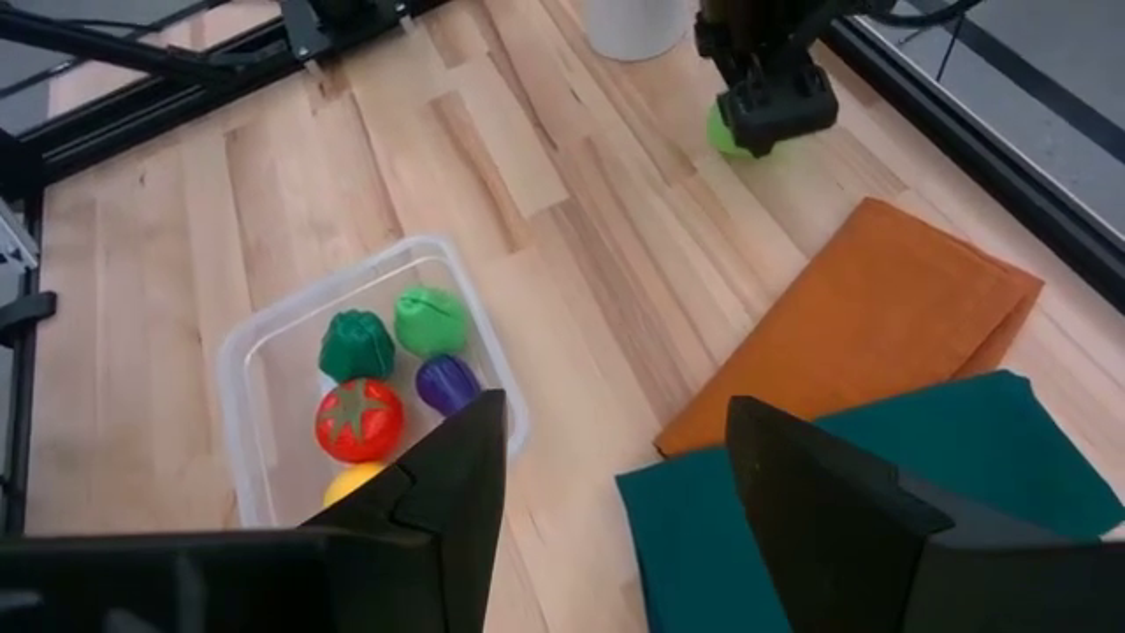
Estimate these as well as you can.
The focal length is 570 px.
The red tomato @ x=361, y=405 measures 52 mm across.
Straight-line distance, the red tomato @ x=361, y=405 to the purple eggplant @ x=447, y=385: 53 mm.
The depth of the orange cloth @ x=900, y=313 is 355 mm.
